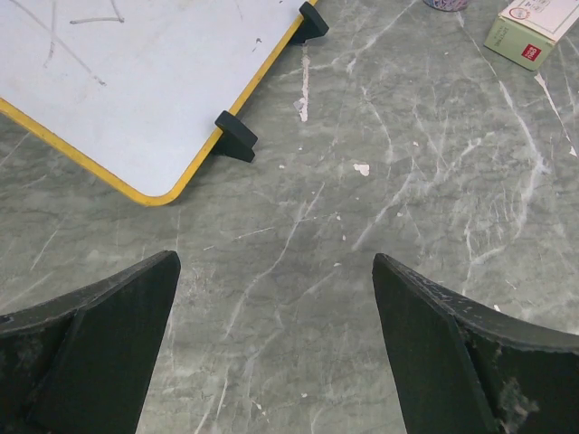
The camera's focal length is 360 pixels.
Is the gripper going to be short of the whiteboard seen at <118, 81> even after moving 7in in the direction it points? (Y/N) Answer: N
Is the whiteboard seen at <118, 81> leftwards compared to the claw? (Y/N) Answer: Y
